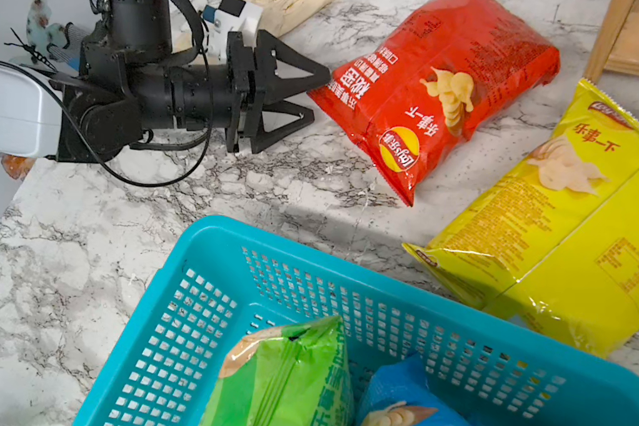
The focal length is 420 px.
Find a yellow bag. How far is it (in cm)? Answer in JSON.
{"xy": [599, 228], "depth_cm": 30.5}
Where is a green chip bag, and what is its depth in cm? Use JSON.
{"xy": [279, 410], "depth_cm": 20.4}
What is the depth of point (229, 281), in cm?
41.3
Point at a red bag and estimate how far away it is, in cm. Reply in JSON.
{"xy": [412, 97], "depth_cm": 39.3}
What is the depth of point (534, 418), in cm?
31.1
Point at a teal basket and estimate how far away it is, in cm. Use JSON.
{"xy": [241, 279], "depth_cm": 41.3}
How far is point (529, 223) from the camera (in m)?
0.32
